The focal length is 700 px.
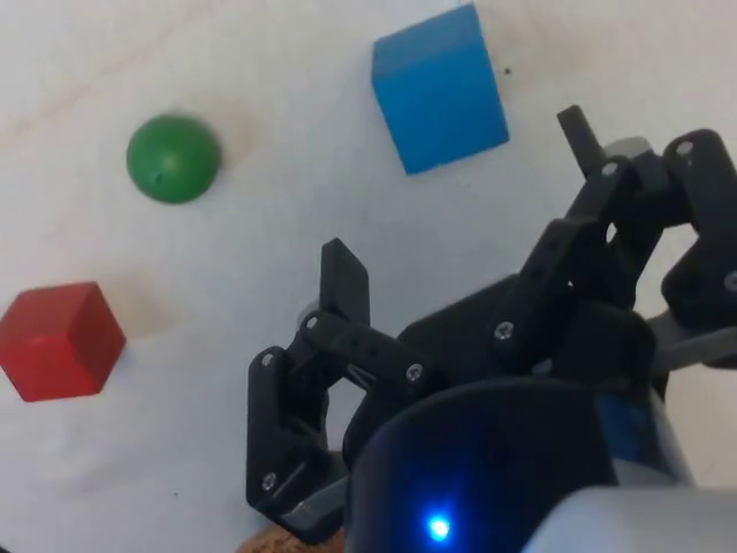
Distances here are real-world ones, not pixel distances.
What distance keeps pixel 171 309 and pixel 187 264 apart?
3.8 cm

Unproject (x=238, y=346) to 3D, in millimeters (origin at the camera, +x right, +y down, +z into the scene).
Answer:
(-86, 37, 457)

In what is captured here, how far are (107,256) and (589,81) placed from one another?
0.933 ft

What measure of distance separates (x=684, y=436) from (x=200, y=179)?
0.372 metres

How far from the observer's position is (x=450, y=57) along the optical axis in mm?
283

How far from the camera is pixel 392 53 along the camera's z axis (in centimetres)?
30.8

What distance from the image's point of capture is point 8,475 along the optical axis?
0.546 meters

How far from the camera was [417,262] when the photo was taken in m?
0.412

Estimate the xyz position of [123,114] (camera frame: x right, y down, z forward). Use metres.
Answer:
(-0.127, -0.090, 0.363)

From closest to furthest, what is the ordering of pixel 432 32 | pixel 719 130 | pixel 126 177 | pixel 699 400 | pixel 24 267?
pixel 432 32 < pixel 719 130 < pixel 126 177 < pixel 24 267 < pixel 699 400

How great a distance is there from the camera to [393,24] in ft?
1.087

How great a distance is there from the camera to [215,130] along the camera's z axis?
0.366 m

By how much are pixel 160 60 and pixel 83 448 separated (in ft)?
1.018

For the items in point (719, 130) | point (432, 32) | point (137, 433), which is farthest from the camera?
point (137, 433)

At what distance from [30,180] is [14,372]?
0.365 feet

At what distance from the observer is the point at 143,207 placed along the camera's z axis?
1.300 feet

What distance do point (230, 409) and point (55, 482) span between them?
0.557ft

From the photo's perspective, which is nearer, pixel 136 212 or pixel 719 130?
pixel 719 130

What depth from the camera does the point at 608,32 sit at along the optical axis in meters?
0.330

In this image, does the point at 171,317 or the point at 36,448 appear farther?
the point at 36,448

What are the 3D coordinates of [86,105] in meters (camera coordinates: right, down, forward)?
(-0.145, -0.094, 0.361)

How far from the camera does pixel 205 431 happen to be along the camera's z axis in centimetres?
50.8

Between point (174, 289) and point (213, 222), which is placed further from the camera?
point (174, 289)
